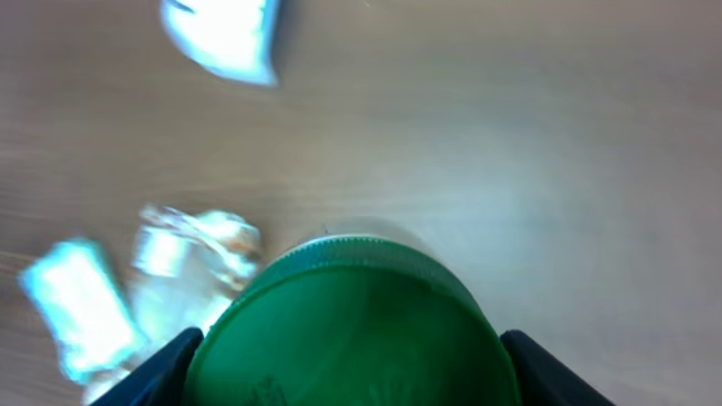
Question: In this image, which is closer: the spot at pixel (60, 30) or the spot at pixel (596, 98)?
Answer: the spot at pixel (596, 98)

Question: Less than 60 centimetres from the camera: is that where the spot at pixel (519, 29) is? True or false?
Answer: true

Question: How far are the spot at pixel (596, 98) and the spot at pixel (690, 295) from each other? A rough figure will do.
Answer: approx. 19 centimetres

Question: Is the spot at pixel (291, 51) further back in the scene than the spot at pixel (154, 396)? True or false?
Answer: true

